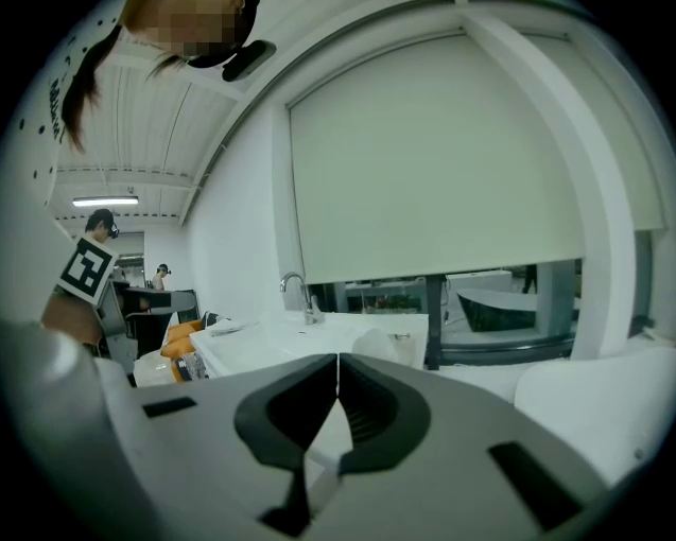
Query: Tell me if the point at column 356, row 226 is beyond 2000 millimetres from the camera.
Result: Nope.
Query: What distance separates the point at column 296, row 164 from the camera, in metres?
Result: 1.031
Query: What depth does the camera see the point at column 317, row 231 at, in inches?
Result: 38.0
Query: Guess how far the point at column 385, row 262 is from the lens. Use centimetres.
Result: 75.6
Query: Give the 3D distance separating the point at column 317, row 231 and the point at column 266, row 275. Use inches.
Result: 17.3
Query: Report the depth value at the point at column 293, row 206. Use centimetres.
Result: 105.5
